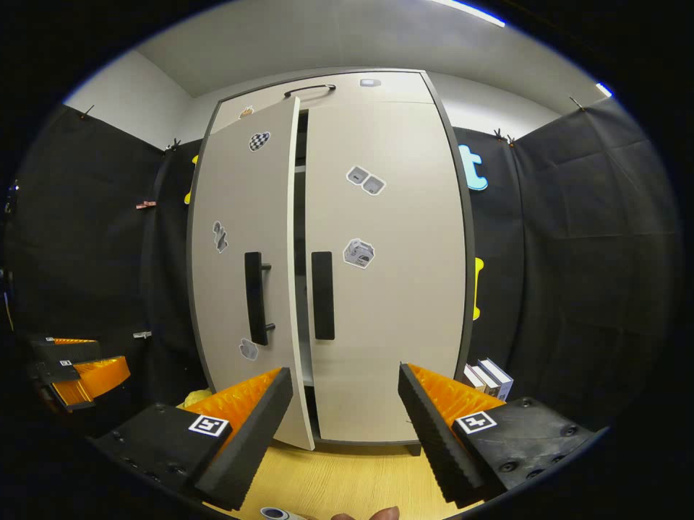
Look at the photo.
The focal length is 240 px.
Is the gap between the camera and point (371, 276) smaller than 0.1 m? No.
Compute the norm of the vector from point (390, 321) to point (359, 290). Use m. 0.072 m.
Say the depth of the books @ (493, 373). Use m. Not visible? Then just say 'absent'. 0.463 m.
